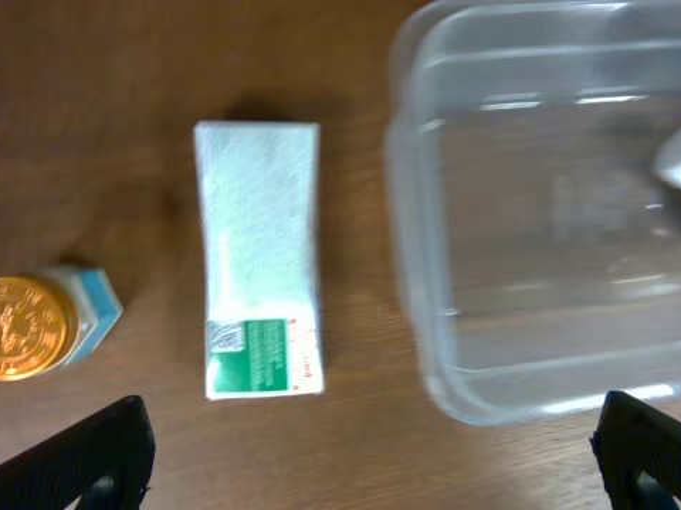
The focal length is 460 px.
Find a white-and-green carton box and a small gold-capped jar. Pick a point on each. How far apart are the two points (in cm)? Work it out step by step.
White-and-green carton box: pixel (260, 255), depth: about 19.8 cm
Small gold-capped jar: pixel (16, 326), depth: about 16.6 cm
Offset in the image plane: about 8.5 cm
Depth offset = 19.8 - 16.6 = 3.2 cm
Straight-line distance = sqrt(offset in the image plane^2 + depth offset^2) = sqrt(8.5^2 + 3.2^2) = 9.1 cm
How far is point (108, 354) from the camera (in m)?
0.22
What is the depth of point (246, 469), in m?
0.23
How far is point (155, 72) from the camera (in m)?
0.22
